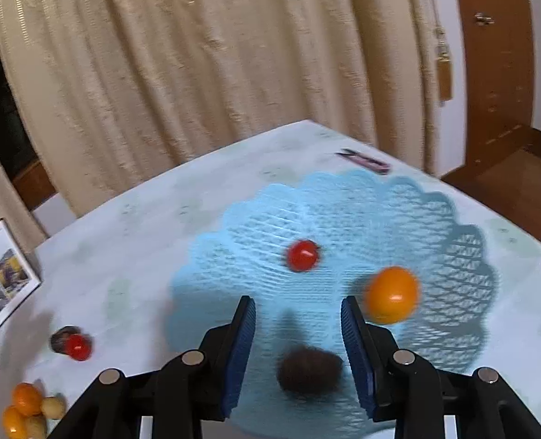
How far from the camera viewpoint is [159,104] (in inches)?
22.66

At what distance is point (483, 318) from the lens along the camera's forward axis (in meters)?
0.109

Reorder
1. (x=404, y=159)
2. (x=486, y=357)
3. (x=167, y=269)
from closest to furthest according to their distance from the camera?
(x=486, y=357) < (x=167, y=269) < (x=404, y=159)

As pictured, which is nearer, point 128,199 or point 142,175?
point 128,199

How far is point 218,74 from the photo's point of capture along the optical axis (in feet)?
1.988

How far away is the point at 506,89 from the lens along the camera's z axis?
1154mm

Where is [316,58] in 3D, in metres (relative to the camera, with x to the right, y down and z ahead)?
(0.116, -0.440, 0.677)

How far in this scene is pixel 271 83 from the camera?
74.6 centimetres

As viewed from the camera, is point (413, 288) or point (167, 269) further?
point (167, 269)

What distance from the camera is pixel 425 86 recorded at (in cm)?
75.3

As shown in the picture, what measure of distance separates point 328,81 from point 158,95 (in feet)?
1.519

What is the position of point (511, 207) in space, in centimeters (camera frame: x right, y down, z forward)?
(132.6, -8.6, 115.5)

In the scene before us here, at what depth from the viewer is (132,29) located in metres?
0.456

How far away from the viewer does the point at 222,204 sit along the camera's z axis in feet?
1.237

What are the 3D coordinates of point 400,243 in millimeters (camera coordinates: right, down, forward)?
(104, 18, 212)

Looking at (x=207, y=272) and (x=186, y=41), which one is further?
(x=186, y=41)

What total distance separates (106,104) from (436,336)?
0.686m

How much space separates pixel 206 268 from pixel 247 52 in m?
0.673

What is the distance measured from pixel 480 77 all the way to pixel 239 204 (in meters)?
1.539

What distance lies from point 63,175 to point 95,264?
0.394 metres

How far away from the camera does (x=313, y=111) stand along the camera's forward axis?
762mm

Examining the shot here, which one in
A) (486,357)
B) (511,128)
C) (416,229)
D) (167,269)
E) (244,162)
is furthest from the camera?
(511,128)

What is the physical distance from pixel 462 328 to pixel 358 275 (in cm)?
10.2
